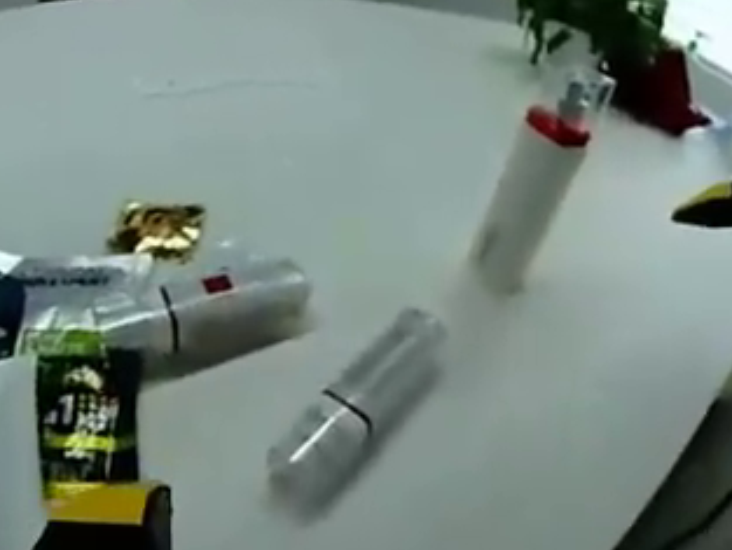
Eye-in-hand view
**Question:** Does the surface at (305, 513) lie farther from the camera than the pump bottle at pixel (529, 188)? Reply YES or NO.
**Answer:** NO.

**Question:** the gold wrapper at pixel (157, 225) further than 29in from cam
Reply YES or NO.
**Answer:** NO.

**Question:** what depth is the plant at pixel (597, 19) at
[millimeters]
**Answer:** 821mm or so.

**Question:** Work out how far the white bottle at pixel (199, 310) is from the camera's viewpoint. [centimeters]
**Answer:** Its depth is about 24.7cm.

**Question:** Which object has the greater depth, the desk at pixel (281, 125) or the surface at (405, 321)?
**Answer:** That's the desk at pixel (281, 125).

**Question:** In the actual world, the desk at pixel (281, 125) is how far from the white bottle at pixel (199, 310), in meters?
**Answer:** They're about 0.302m apart.

